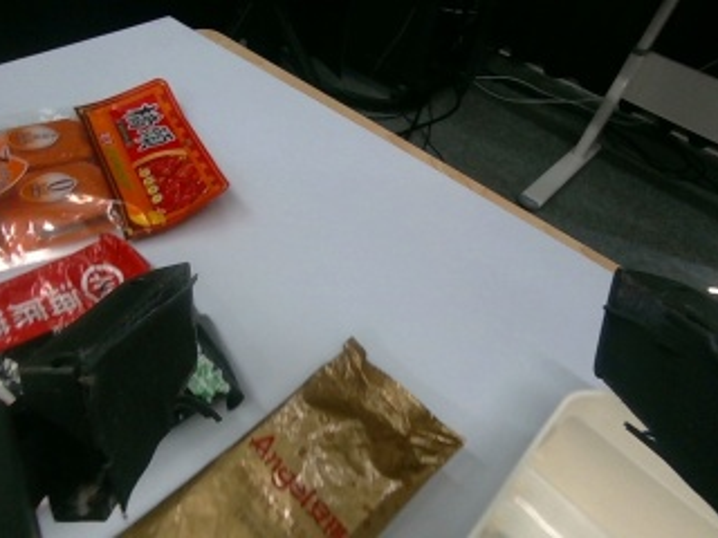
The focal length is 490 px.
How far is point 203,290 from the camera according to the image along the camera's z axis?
1.135ft

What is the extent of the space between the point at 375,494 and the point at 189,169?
0.29m

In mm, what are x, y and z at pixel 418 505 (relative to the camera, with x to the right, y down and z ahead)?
(33, 133, 275)

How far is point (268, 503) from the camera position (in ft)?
0.78

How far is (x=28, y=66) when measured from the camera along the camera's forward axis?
48.9 cm

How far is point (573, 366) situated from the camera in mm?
354

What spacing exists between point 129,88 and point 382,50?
1209 mm

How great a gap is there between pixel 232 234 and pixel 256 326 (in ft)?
0.29

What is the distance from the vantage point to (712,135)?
1421 millimetres

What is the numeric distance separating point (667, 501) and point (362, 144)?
1.235 ft

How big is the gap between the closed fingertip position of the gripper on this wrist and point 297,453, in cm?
17.2

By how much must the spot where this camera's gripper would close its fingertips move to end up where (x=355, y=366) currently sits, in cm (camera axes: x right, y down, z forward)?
(-0.8, 5.3, 18.6)

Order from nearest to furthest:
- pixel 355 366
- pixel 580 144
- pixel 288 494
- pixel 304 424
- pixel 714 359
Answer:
pixel 714 359, pixel 288 494, pixel 304 424, pixel 355 366, pixel 580 144

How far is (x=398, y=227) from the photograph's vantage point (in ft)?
1.38

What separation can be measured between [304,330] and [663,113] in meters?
1.56

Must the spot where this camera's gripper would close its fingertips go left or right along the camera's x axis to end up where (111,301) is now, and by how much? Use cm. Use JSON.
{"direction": "left", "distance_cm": 4.6}

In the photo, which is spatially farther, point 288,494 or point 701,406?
point 288,494

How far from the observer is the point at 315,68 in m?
1.58

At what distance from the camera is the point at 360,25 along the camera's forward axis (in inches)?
56.82

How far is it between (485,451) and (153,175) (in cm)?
32.7

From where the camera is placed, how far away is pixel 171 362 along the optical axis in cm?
8.1

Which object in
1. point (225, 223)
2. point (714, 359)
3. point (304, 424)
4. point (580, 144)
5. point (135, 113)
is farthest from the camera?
point (580, 144)

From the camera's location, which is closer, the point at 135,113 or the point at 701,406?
the point at 701,406

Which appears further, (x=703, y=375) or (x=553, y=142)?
(x=553, y=142)

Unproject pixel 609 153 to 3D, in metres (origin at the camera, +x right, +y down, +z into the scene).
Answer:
(0.899, -0.416, 1.769)

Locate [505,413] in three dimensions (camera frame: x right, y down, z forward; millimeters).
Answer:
(96, 95, 321)

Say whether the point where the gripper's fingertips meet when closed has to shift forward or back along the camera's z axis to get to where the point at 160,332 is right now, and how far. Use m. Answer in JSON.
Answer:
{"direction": "back", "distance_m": 0.036}
